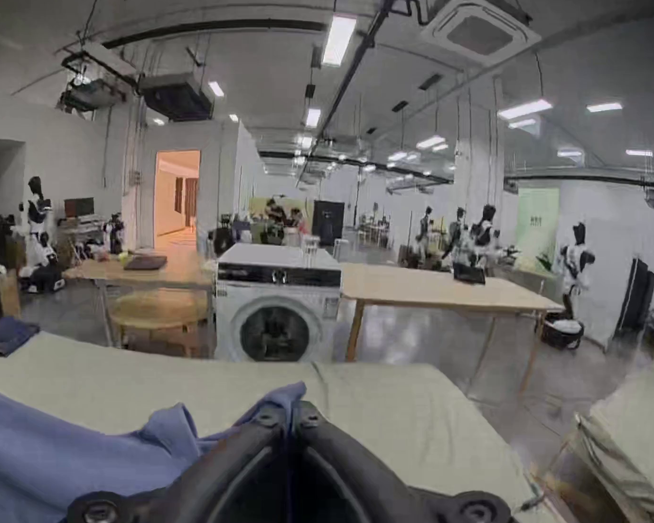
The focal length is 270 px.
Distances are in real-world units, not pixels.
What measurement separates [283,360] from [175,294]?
1024mm

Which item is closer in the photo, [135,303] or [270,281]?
[270,281]

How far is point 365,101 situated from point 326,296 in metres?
8.914

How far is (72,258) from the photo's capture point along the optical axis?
9.998 ft

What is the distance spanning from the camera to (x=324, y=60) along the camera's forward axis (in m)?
3.393

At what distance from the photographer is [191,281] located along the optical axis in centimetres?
119.3

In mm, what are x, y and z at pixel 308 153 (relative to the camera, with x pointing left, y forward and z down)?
(513, 8132, -3433)

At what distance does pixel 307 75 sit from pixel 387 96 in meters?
2.690

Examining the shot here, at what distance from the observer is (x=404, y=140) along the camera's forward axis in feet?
26.922

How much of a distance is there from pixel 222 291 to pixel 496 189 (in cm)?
673.6

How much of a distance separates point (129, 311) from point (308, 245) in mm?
1212

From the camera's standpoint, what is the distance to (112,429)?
41.7 cm

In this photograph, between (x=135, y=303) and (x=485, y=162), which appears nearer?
(x=135, y=303)

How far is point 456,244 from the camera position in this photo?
4.935 m

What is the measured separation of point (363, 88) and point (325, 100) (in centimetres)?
129.6

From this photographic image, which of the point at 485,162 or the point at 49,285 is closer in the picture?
the point at 49,285

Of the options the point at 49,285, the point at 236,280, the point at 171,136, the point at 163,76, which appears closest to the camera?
the point at 236,280

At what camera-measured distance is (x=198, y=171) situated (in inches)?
216.47

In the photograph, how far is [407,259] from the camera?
21.640 feet

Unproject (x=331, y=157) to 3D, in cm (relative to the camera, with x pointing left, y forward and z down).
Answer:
(-20.9, 823.5, -330.5)

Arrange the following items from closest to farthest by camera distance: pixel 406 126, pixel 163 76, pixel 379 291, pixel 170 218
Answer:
pixel 379 291
pixel 163 76
pixel 170 218
pixel 406 126

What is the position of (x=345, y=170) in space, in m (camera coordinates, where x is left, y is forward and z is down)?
(-0.611, 8.090, -2.816)

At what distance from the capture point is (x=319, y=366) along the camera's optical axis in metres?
0.898
